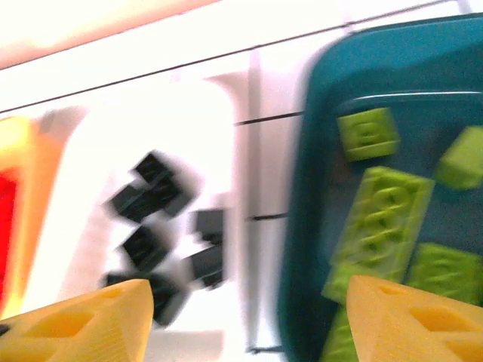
The Euclidean distance from the gripper fingertips to the small lime-green plastic lego brick near (370, 136) is 7.0 in.
The Euclidean distance from the gripper fingertips to the teal tray near (419, 68) is 8.9 in.
